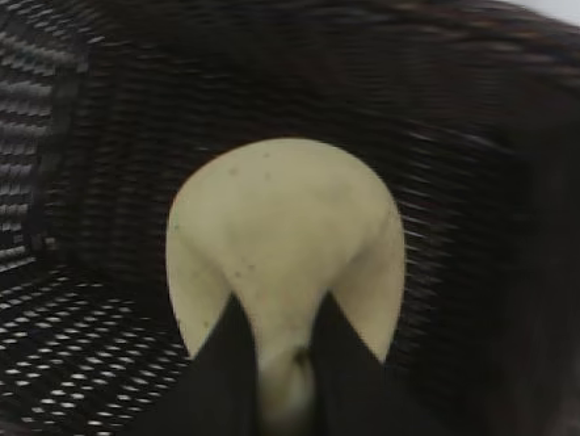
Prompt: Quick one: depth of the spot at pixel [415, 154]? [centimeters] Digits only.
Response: 30.1

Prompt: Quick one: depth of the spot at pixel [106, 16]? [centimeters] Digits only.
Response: 33.1

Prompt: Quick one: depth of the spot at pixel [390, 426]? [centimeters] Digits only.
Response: 7.8

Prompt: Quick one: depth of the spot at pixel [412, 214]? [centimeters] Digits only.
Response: 30.0

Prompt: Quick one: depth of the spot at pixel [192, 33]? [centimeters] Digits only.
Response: 29.5

